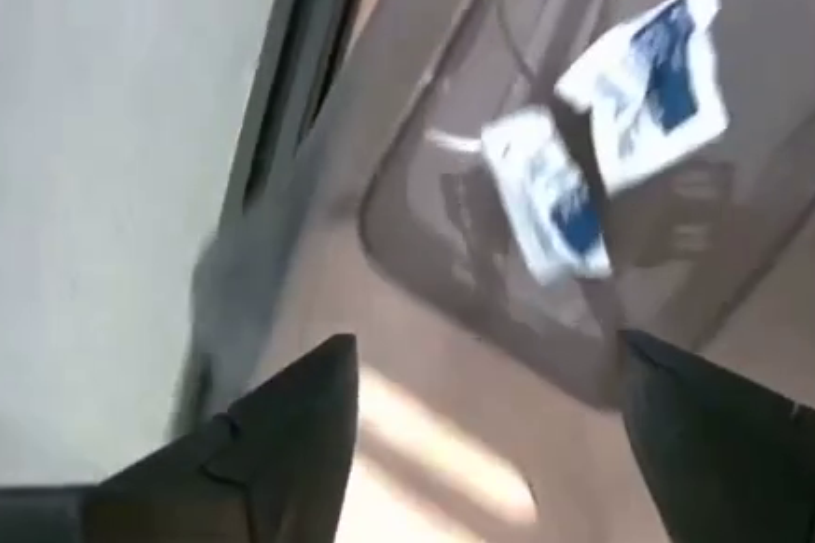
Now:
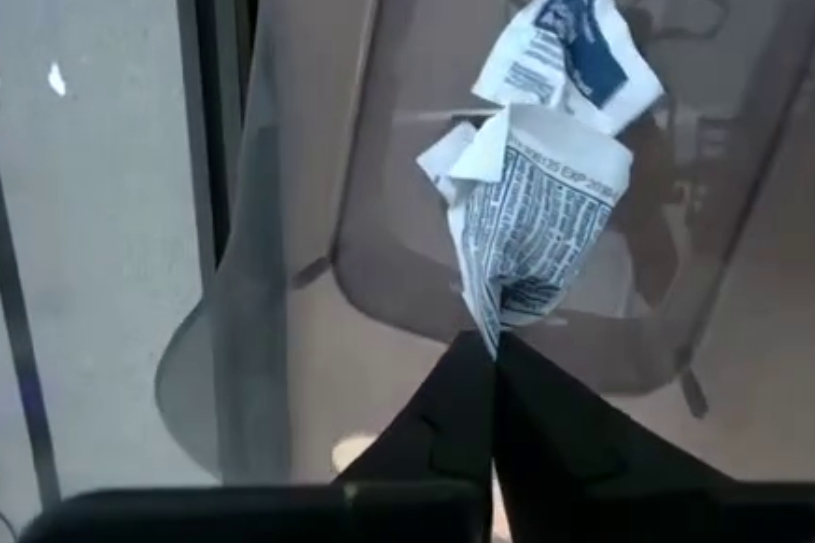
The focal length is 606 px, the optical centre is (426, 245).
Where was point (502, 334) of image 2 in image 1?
on the gripper
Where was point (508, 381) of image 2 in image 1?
on the gripper
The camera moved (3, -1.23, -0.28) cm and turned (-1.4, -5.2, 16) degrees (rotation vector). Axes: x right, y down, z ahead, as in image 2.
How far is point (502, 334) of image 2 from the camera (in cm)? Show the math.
Match in image 1: it moves with the camera, so can't triangulate
Estimated depth: about 10.4 cm
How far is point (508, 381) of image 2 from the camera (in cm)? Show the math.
Match in image 1: it moves with the camera, so can't triangulate
Estimated depth: about 8.7 cm
